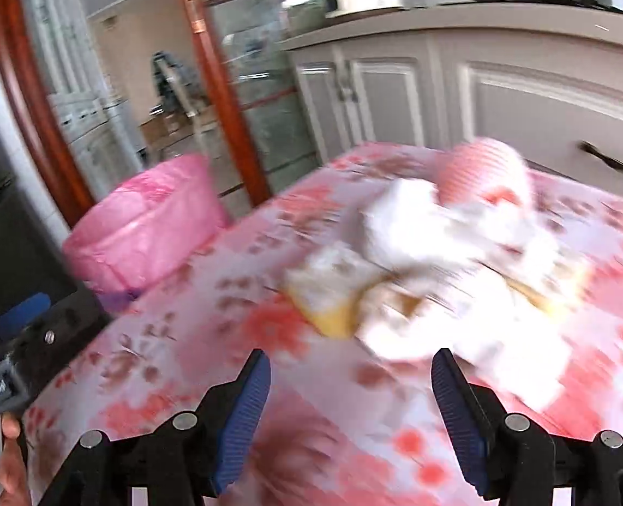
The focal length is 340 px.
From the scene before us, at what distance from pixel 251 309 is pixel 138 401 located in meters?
0.125

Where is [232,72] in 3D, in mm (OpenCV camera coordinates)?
(-346, -745, 1228)

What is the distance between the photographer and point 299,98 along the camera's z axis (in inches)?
55.70

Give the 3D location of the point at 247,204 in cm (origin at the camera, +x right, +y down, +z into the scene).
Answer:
(-37.5, -28.4, 192.5)

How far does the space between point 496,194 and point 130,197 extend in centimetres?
52.5

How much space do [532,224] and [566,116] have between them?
368mm

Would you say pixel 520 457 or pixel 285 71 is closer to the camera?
pixel 520 457

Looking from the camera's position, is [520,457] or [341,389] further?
[341,389]

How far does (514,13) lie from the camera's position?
1.039 ft

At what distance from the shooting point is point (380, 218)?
0.230m

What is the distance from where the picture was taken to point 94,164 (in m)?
1.547

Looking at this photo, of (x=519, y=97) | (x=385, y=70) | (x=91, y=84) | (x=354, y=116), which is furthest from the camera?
(x=91, y=84)

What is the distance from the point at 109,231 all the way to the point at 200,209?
0.721 feet

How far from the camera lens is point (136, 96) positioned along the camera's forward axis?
14.785 feet

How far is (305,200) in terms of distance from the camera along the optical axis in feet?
1.305

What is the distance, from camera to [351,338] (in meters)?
0.220

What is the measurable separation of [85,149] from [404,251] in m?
1.885

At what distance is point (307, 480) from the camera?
5.92 inches

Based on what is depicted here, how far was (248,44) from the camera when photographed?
1197 mm

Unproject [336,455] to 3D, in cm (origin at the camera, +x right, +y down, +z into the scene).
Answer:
(1.1, 10.9, 15.8)

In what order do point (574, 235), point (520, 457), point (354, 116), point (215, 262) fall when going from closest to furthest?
point (520, 457), point (574, 235), point (215, 262), point (354, 116)

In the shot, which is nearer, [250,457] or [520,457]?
[520,457]

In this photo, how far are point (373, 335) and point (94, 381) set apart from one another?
10.74 inches
